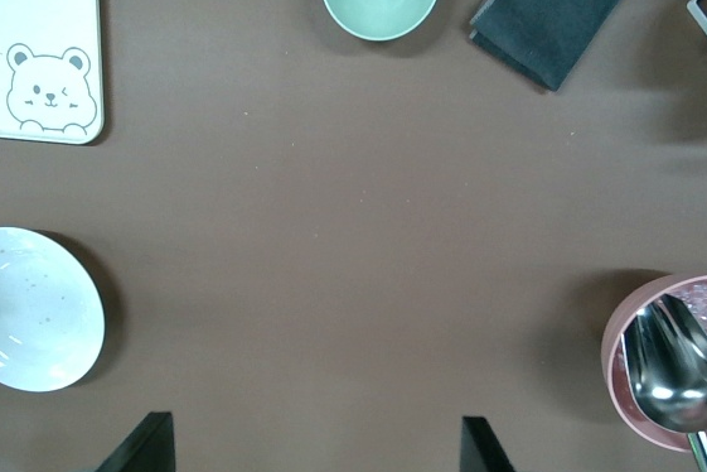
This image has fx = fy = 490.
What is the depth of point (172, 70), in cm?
56.9
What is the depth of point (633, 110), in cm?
53.0
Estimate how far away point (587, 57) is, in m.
0.522
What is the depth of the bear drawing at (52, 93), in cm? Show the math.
Actual span: about 8.7 cm
Edge pixels: (52, 56), (52, 130)
Apparent span = 130 - 56 = 74 px
Depth = focal length * actual span / apparent span = 490 * 8.7 / 74 = 57.6 cm
